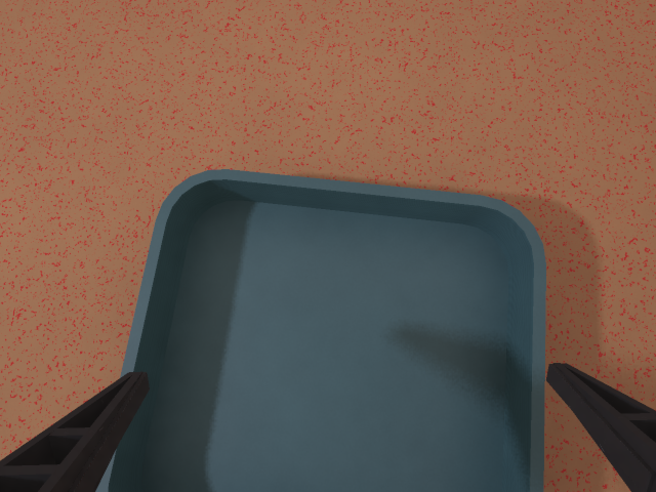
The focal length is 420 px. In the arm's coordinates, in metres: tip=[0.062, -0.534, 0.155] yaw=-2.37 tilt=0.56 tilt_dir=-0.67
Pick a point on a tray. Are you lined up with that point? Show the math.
Tray: pixel (336, 341)
Going straight down, the gripper lands at: (349, 365)
Offset right in the image ≈ -0.004 m
Offset up in the image ≈ 0.010 m
Image right, in the arm's axes = (cos(yaw), sin(yaw)) = (cos(-2.37), sin(-2.37)) = (-0.717, -0.697)
Image up, in the arm's axes = (-sin(yaw), cos(yaw)) = (0.697, -0.717)
Move = offset right × image right + offset up × image up = -0.004 × (-0.717, -0.697) + 0.010 × (0.697, -0.717) = (0.010, -0.004) m
Target = tip + move = (0.062, -0.534) + (0.010, -0.004) = (0.072, -0.538) m
Distance to move = √(0.010² + (-0.004)²) = 0.011 m
Lined up (within 0.02 m)? 0.011 < 0.02, so yes
